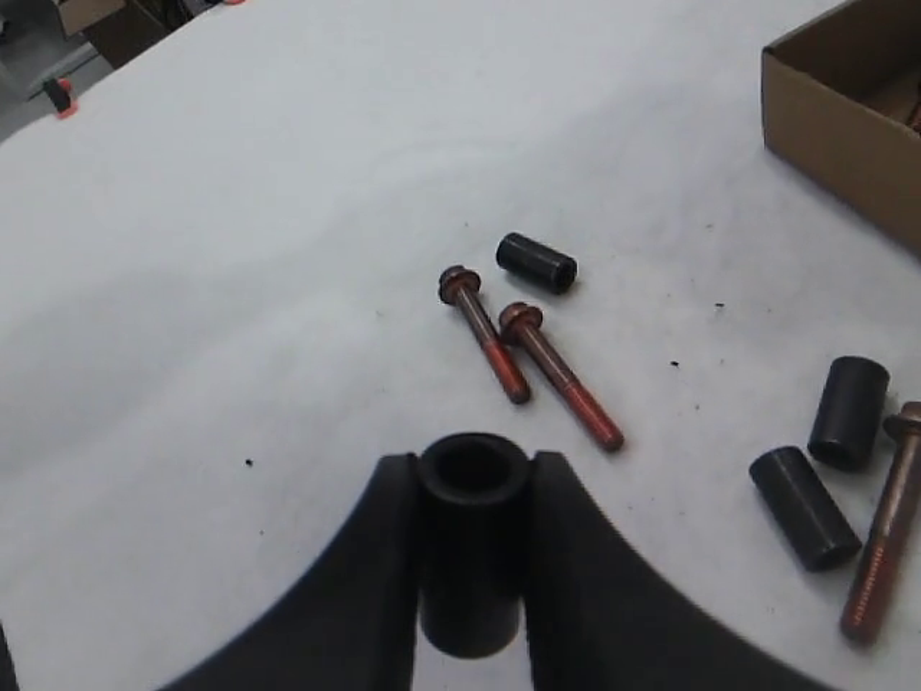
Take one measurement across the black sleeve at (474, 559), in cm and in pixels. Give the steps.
Real size ≈ 3.8 cm
Opposite edges: (474, 434), (474, 658)
Apparent size = 658 - 434 = 224 px
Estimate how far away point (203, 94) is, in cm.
52.5
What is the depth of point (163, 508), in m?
0.310
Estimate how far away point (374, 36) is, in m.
0.497
